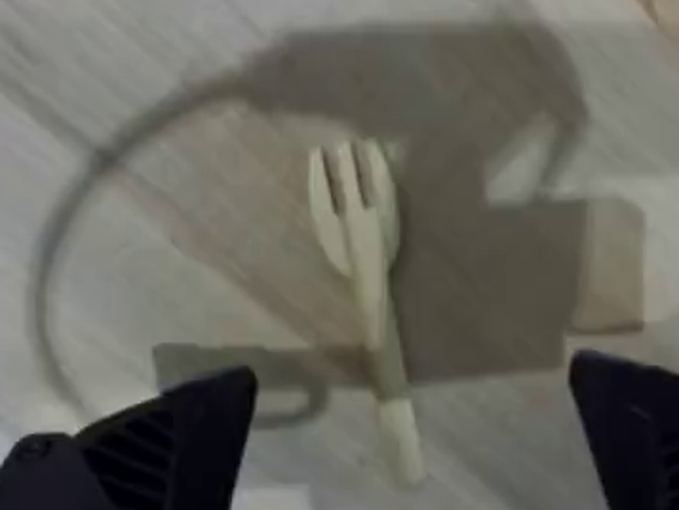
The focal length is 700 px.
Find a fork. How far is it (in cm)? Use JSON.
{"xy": [354, 214], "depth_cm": 20.0}
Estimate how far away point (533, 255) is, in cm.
21.4
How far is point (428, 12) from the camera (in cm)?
18.7
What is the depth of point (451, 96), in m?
0.195
